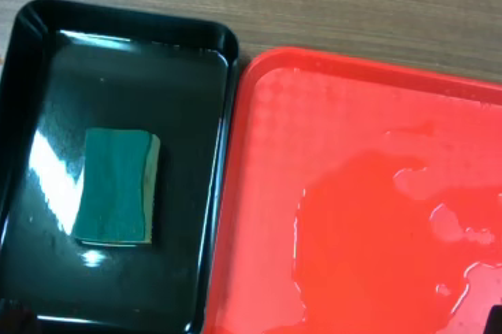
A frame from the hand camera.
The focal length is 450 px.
To put the green sponge at the image centre by sliding the object itself, should it move right or left? Format: JSON
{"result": "right"}
For the sentence 'the black tray at pixel <111, 69> is ___ than the green sponge', which word would give a correct statement, smaller or bigger? Format: JSON
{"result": "bigger"}
If you resized a life-size image of the black tray at pixel <111, 69> to match the actual dimensions of the green sponge, would you be shrinking it? Format: JSON
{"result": "yes"}
